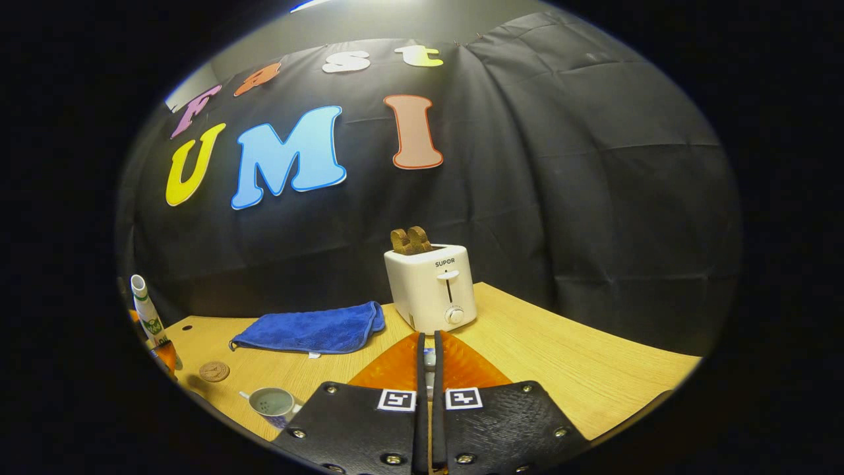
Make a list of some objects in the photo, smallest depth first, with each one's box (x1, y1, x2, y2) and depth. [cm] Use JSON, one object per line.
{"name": "white toaster", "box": [384, 244, 477, 334], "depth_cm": 32.2}
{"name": "blue towel", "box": [229, 301, 385, 354], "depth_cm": 33.9}
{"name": "blue letter M", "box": [231, 106, 346, 210], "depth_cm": 47.6}
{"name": "orange letter I", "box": [384, 94, 443, 170], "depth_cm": 59.1}

